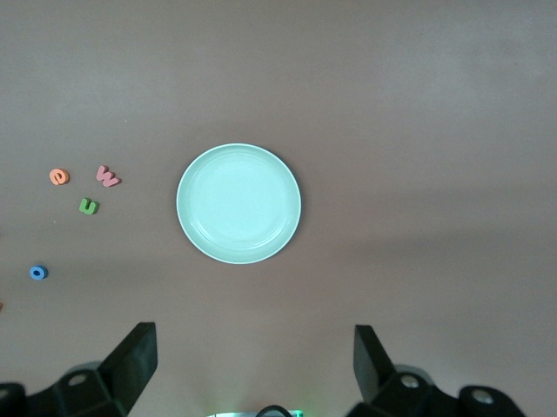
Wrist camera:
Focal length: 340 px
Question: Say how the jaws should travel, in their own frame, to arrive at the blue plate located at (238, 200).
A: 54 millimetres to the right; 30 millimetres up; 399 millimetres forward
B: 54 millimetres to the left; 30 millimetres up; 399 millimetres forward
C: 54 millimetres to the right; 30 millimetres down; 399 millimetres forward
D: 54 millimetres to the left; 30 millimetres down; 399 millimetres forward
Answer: B

